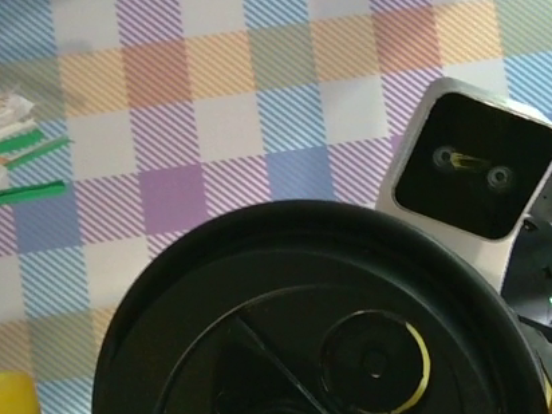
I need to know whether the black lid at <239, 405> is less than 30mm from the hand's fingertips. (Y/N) Y.
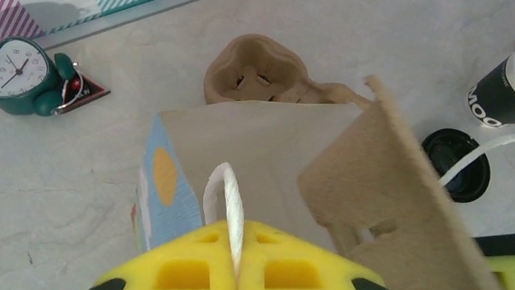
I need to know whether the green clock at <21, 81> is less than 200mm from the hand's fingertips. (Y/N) N.
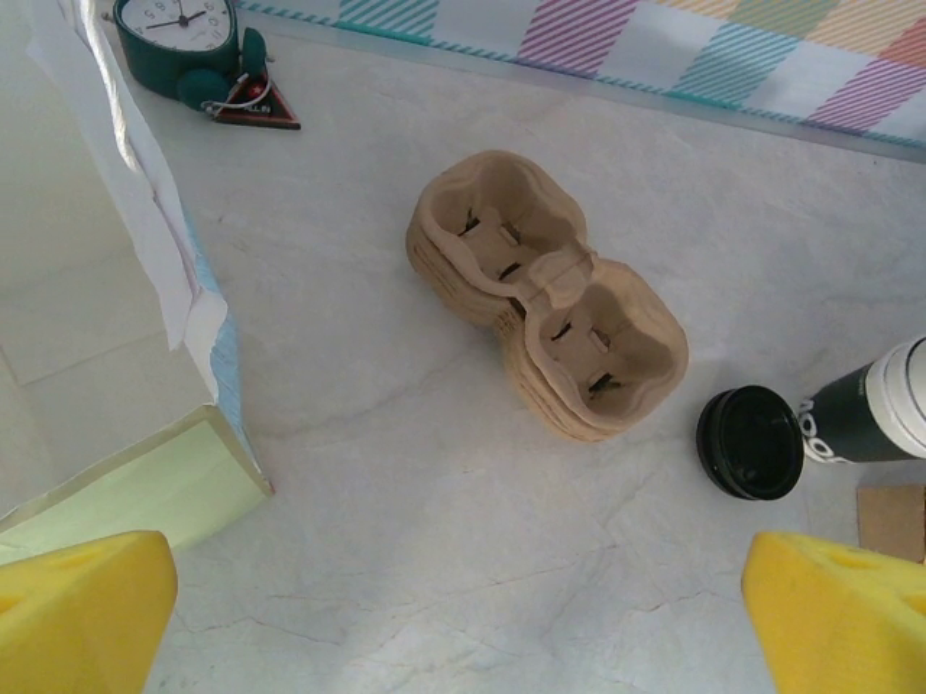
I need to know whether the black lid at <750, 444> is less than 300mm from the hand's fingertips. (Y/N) N.
